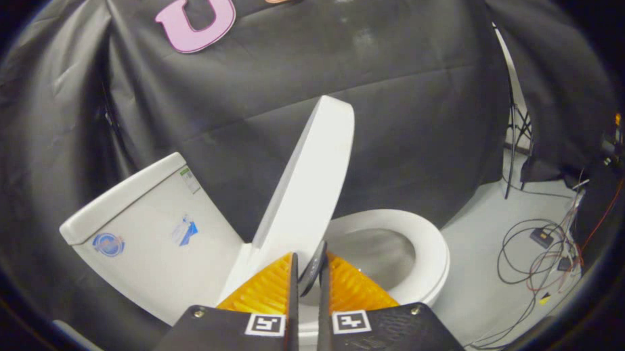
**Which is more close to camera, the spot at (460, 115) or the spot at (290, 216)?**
the spot at (290, 216)

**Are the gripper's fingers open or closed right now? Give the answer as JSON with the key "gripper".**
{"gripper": "closed"}

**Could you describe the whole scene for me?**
A gripper with orange fingers reaches toward a white bathroom fixture that has blue stickers on its side. Black sheeting hangs behind it, with a pink letter-like shape near the top. On the right, loose cables lie on a pale grey floor.

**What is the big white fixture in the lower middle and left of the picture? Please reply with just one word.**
Toilet

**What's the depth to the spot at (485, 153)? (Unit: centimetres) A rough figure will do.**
about 68 cm

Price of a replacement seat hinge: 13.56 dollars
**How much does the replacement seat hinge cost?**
The replacement seat hinge costs 13.56 dollars.

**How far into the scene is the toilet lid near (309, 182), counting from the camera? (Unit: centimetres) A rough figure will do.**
about 14 cm

